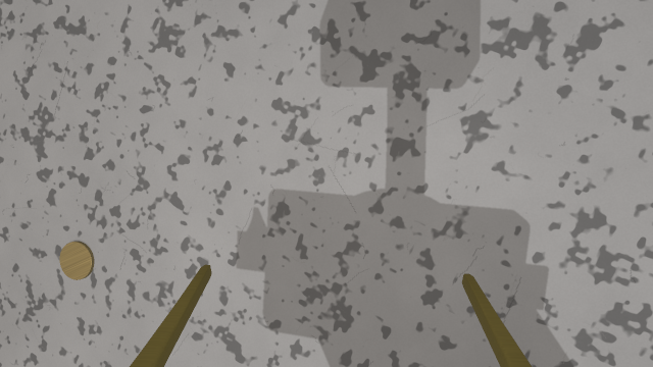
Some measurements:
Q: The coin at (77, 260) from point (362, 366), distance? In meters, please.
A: ~0.16 meters
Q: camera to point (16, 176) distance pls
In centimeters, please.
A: ~20 centimeters
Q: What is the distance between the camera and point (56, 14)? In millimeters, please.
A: ~185 millimeters
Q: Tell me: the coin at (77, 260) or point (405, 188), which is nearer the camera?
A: point (405, 188)
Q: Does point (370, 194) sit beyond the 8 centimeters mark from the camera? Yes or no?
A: yes
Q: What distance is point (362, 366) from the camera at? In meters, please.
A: ~0.16 meters
